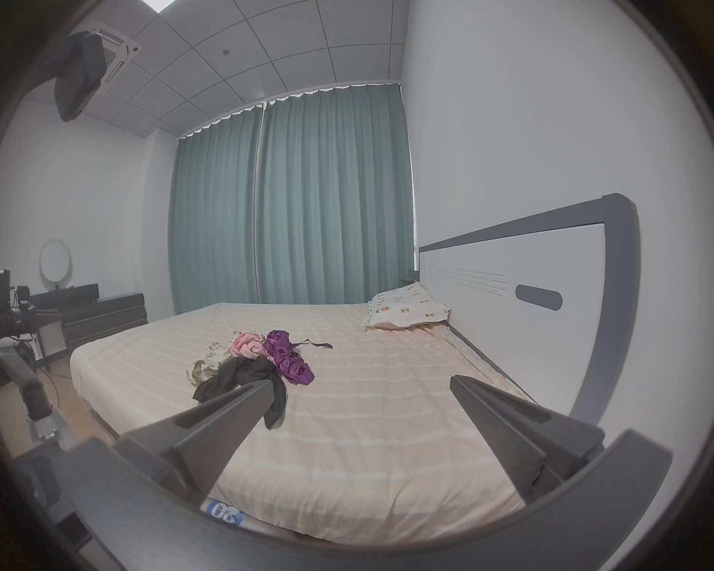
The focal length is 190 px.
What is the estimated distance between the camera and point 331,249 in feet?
6.259

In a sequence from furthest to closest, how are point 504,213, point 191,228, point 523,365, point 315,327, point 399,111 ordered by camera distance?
point 191,228 → point 399,111 → point 315,327 → point 504,213 → point 523,365

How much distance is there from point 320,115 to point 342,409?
2.607m

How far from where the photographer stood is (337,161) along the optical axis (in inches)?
70.23

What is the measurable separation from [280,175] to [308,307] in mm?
1472

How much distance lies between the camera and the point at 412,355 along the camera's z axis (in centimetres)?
67.4

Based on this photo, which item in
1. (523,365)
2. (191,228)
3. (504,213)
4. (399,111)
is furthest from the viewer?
(191,228)

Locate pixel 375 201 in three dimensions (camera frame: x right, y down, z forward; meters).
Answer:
(0.187, -0.842, 1.822)

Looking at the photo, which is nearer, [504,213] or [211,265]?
[504,213]

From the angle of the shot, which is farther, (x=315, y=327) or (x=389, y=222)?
(x=389, y=222)

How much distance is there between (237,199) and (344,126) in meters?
1.467

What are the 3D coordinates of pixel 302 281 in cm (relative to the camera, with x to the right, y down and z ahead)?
(-56.5, -4.9, 197.1)

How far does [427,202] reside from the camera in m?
1.267

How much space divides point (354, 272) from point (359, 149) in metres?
1.292

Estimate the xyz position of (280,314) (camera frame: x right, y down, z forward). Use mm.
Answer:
(-546, 206, 1322)

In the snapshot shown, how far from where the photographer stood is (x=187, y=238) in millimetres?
2026

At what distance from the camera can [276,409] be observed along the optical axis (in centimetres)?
38.7

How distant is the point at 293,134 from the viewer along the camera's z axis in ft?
5.814

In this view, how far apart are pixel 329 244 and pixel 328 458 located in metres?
1.798

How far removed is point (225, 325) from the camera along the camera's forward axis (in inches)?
40.97

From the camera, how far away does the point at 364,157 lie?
175.9 centimetres

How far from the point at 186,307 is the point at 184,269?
1.788ft
